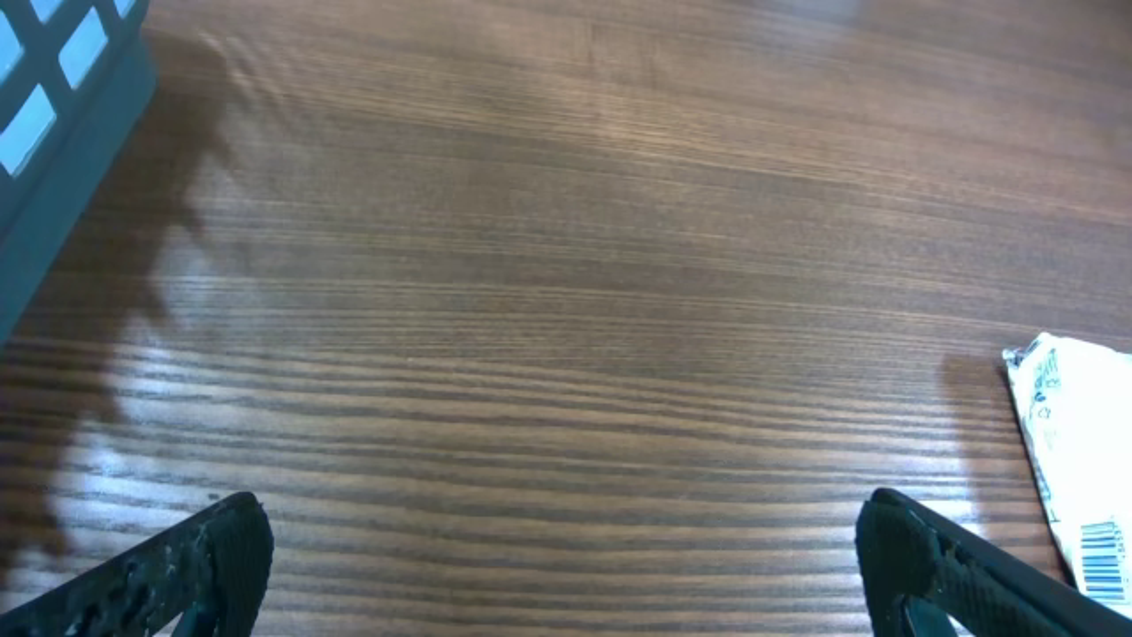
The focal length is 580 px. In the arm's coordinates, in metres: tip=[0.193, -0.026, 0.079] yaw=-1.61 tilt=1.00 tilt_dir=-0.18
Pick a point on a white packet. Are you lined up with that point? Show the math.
White packet: at (1070, 377)
Spot straight below the gripper: (497, 581)
Error right in the picture ≈ 0.237 m
Error up in the picture ≈ 0.082 m
Picture right, in the arm's axes = (cos(yaw), sin(yaw)) = (cos(-1.61), sin(-1.61)) = (-0.039, -0.999)
Picture up, in the arm's axes = (-sin(yaw), cos(yaw)) = (0.999, -0.039)
Move = error right × picture right + error up × picture up = 0.237 × (-0.039, -0.999) + 0.082 × (0.999, -0.039) = (0.073, -0.240) m
New position = tip + move = (0.193, -0.026) + (0.073, -0.240) = (0.266, -0.266) m
Length of the move = √(0.073² + (-0.240)²) = 0.251 m
Lined up (within 0.02 m)? 0.251 ≥ 0.02, so no
